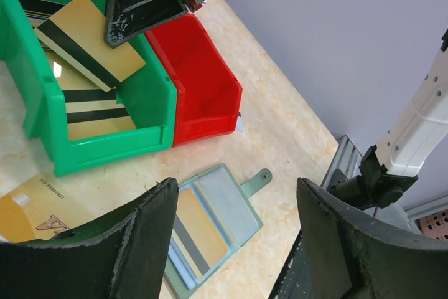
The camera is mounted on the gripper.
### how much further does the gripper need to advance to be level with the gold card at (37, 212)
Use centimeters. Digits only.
1.9

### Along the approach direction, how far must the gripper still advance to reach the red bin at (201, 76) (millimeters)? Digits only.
238

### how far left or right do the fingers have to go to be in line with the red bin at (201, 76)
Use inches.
left by 1.9

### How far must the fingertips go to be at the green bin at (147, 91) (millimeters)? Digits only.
187

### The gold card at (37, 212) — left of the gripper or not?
Yes.

